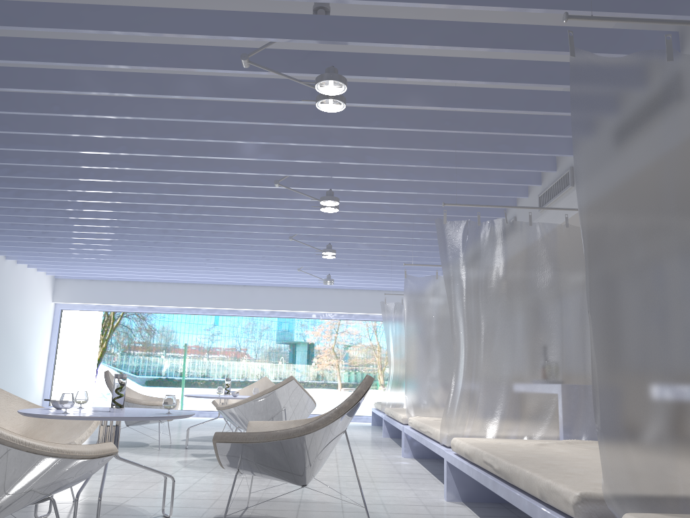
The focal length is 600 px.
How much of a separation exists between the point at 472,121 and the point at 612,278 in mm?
2520

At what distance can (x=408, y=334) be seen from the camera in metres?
6.22

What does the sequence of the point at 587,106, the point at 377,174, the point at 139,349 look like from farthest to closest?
1. the point at 139,349
2. the point at 377,174
3. the point at 587,106

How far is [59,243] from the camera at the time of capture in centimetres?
854

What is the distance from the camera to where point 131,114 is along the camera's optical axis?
162 inches

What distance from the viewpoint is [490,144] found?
4.53m

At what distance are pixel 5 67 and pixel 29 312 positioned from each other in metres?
7.64

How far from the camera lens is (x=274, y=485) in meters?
4.15

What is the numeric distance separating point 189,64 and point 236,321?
391 inches

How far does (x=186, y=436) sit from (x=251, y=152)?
3.08 meters

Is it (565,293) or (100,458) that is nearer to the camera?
(100,458)

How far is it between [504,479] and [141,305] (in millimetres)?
9708

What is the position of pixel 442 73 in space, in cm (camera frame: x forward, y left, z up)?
(348, -57, 108)

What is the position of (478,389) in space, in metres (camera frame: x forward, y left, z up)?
(3.98, -0.89, -0.87)

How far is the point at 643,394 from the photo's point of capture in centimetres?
182

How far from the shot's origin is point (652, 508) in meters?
1.68

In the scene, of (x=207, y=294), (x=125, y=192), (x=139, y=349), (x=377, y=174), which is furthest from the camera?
(x=139, y=349)

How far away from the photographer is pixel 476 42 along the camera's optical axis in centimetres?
314

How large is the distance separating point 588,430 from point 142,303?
906 cm

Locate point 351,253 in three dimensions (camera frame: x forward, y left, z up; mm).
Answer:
(8272, -89, 79)

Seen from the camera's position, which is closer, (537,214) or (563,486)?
(563,486)

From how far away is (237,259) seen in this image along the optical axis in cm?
892

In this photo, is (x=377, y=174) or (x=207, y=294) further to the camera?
(x=207, y=294)
